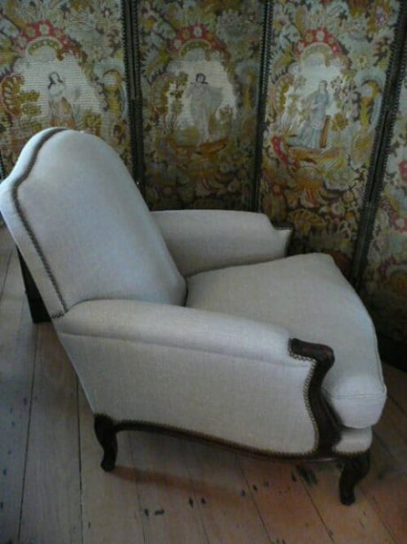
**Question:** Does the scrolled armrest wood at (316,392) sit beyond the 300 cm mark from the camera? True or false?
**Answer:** false

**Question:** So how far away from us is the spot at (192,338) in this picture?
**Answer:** 147 cm

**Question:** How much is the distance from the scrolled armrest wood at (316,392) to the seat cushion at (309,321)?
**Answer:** 26 cm

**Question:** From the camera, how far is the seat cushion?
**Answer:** 170 cm

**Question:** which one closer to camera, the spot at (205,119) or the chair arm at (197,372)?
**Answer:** the chair arm at (197,372)

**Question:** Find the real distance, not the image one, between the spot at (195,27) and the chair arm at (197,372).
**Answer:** 122 cm

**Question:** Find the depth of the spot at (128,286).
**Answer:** 162 cm

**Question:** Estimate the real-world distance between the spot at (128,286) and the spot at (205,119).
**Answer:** 89 cm

